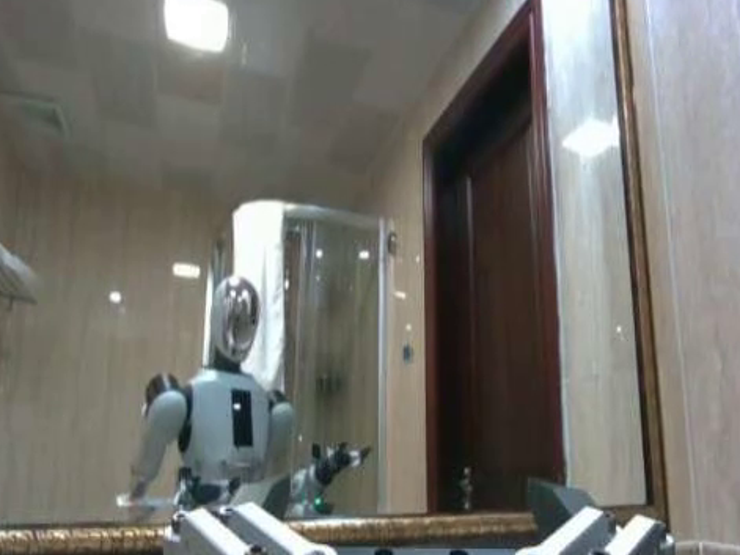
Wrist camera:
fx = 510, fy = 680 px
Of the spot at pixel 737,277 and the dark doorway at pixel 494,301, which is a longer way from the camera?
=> dark doorway at pixel 494,301
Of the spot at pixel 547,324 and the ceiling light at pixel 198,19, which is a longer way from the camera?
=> spot at pixel 547,324
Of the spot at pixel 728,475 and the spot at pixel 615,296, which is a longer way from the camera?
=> spot at pixel 615,296
